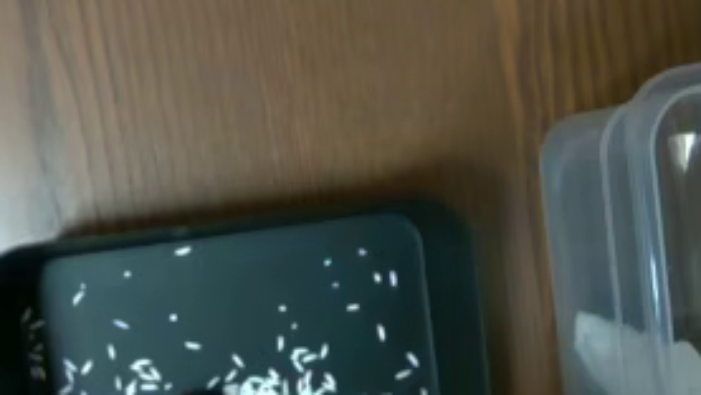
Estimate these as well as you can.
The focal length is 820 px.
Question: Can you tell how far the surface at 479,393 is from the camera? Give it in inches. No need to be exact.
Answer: The surface at 479,393 is at a depth of 14 in.

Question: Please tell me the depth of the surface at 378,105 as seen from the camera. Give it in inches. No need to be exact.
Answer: The range from the camera to the surface at 378,105 is 14 in.

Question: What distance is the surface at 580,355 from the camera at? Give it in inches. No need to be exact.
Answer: The surface at 580,355 appears at a camera distance of 14 in.

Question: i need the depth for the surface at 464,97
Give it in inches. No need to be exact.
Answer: Seen from the camera, the surface at 464,97 lies at a depth of 14 in.

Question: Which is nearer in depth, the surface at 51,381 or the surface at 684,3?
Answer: Of the surface at 51,381 and the surface at 684,3, nearest the camera position is the surface at 51,381.

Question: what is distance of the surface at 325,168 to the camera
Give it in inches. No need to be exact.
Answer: The surface at 325,168 has a depth from the camera of 13 in.

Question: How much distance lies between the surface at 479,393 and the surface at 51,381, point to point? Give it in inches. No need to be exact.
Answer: In the real scene, the surface at 479,393 and the surface at 51,381 are separated by 7 in, point to point.

